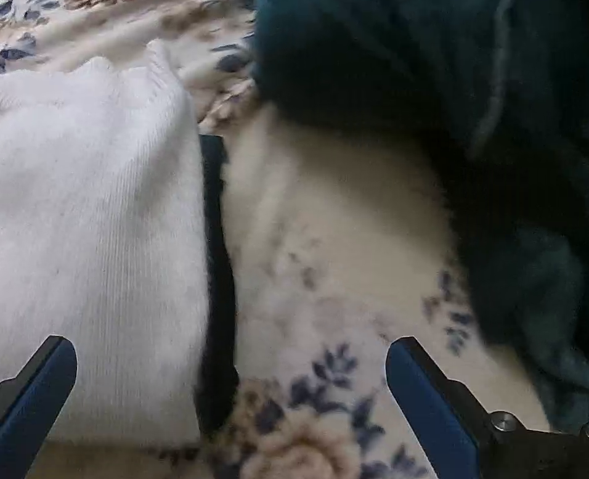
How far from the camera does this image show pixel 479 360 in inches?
11.91

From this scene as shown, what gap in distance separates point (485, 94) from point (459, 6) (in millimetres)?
77

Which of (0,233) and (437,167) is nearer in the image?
(0,233)

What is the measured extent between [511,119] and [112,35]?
390 millimetres

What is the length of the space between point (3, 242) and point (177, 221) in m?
0.09

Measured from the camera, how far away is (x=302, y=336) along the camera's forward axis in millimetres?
267

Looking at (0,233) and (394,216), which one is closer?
(0,233)

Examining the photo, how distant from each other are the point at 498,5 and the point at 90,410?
41.2 cm

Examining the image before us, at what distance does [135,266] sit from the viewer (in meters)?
0.16

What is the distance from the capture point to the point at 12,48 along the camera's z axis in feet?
0.91

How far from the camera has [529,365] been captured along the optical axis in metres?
0.31

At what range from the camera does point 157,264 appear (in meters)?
0.17

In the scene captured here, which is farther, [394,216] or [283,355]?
[394,216]

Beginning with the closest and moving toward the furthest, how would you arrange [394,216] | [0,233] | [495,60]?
1. [0,233]
2. [495,60]
3. [394,216]

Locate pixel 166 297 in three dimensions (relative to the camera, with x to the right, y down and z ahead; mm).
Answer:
(-58, 27, 165)

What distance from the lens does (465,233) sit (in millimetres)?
355

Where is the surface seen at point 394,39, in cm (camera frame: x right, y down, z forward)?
(8.5, -15.7, 26.4)

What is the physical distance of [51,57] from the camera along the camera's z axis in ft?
0.94

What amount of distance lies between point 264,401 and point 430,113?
0.27m

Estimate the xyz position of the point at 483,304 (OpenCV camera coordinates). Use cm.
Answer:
(18.5, 6.2, 32.9)

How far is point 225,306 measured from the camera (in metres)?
0.25

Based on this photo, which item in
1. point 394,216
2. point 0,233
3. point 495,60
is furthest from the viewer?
point 394,216

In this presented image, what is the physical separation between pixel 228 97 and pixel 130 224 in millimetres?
207
